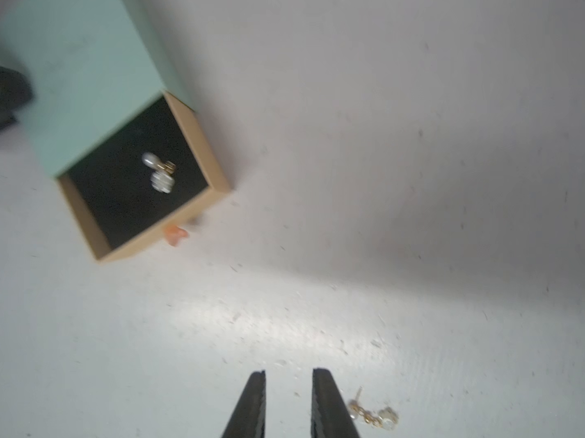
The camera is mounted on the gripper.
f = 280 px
What's the horizontal offset of the open drawer at 197,139 from the tool tip in this view? Answer in cm.

left 4.2

Distance the end effector must still advance to come level with the open drawer at 197,139? Answer in cm. Number only.

10.3

In the end effector frame, what up/down move lines me up with the open drawer at 197,139? Answer in cm.

up 5.4

